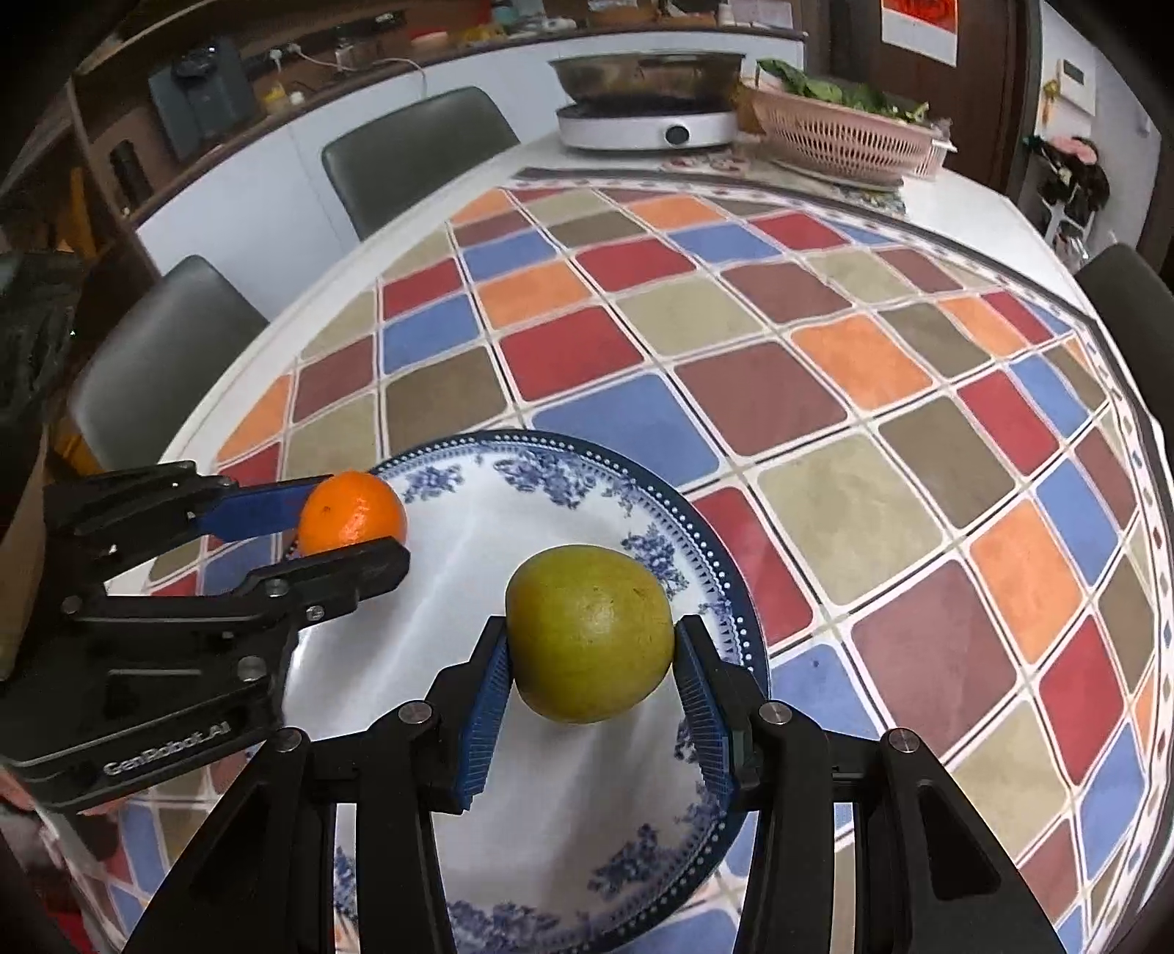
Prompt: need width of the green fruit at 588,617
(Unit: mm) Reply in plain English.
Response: For the green fruit at 588,617, the width is 40 mm.

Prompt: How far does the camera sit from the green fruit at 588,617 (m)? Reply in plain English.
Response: Seen from the camera, the green fruit at 588,617 lies at a depth of 0.10 m.

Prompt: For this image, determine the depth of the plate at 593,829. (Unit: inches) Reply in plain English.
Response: The camera sees the plate at 593,829 at a depth of 5 in.

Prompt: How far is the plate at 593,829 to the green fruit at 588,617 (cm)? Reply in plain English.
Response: A string stretched from the plate at 593,829 to the green fruit at 588,617 would measure 8 cm.

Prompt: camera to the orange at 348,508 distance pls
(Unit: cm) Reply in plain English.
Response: The orange at 348,508 lies at roughly 13 cm from the camera.

